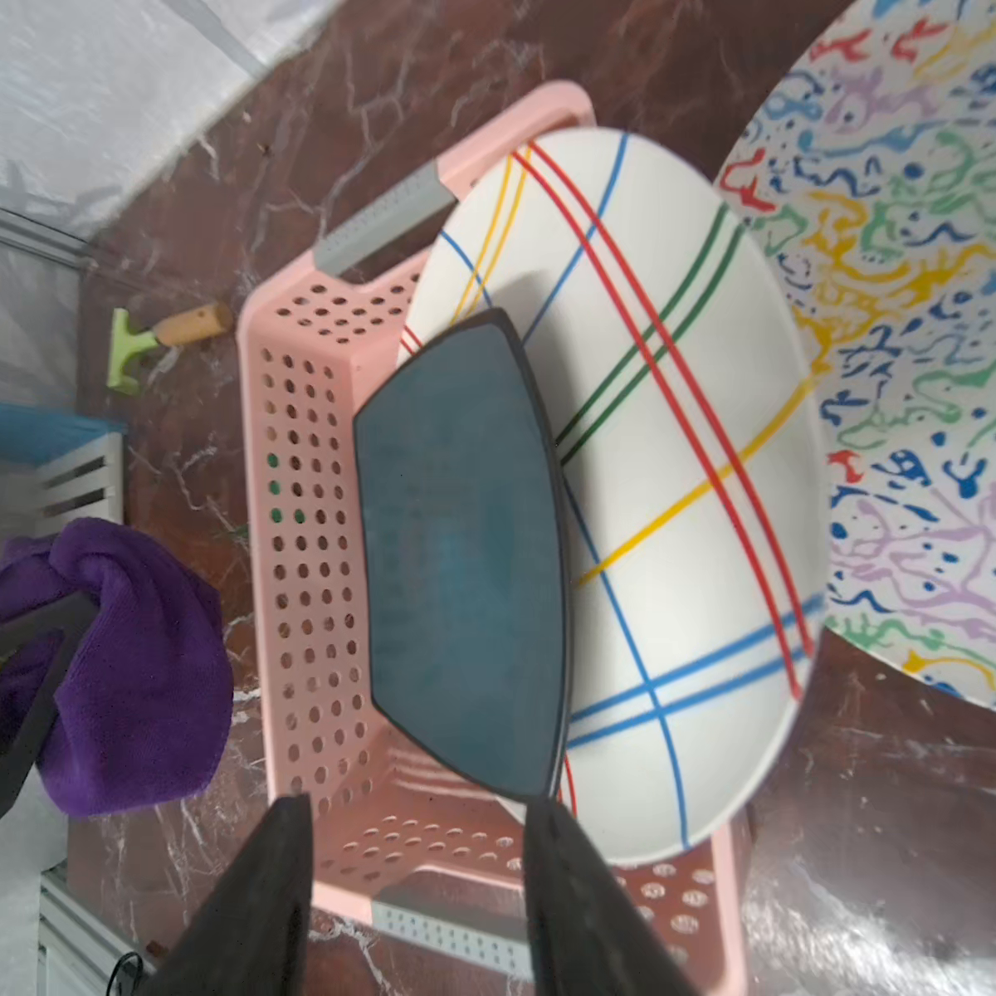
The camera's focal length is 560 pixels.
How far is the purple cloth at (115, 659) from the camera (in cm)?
23.6
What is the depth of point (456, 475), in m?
0.239
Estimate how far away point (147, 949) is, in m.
0.508
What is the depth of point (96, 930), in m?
0.566
